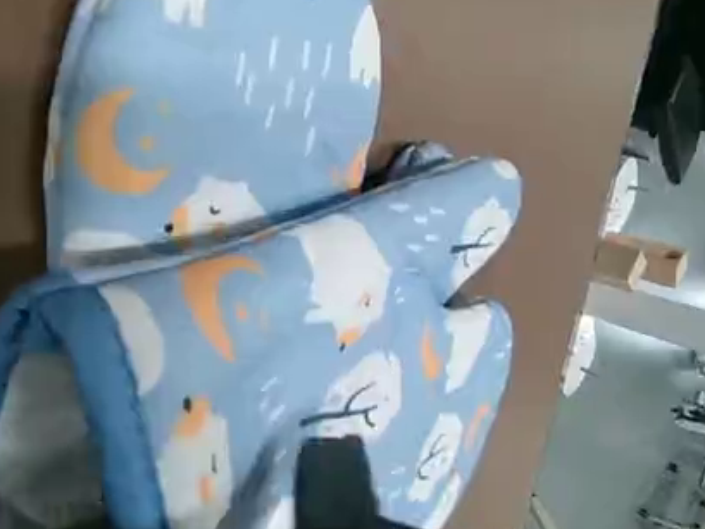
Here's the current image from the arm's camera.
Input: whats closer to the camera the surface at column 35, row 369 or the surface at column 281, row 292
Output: surface at column 35, row 369
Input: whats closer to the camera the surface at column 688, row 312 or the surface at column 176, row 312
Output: surface at column 176, row 312
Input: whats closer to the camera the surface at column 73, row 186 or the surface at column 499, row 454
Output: surface at column 73, row 186
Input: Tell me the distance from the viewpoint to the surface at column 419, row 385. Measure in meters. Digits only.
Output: 0.239
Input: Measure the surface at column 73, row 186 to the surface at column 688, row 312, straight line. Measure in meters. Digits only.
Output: 2.051
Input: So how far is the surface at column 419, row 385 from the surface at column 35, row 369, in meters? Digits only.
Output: 0.146
